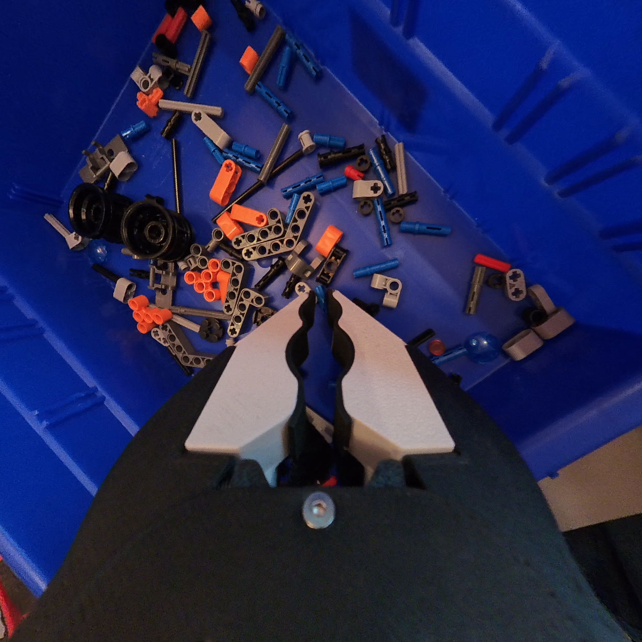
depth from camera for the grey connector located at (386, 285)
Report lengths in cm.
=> I'd say 13.9 cm.
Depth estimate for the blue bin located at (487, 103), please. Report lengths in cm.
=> Approximately 8.1 cm.
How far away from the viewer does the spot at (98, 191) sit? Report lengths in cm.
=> That's 15.2 cm.
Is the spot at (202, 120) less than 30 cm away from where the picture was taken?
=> yes
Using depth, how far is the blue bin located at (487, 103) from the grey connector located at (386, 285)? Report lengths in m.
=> approx 0.076 m
